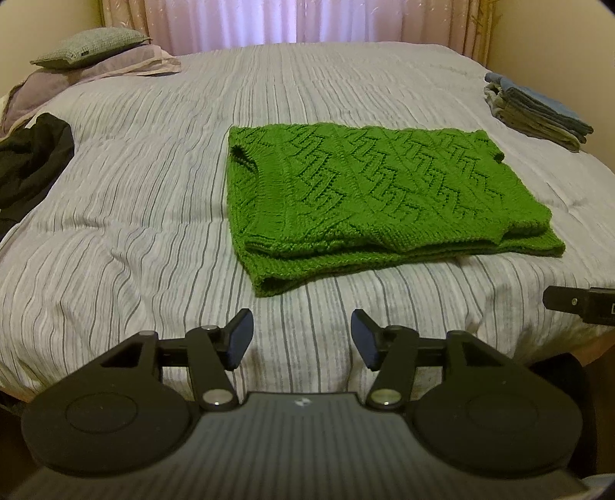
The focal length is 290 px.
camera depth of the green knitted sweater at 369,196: 27.2 cm
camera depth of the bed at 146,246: 26.0 cm
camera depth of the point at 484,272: 20.6 cm
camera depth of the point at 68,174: 37.5 cm
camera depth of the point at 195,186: 33.2 cm
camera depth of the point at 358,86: 63.2 cm
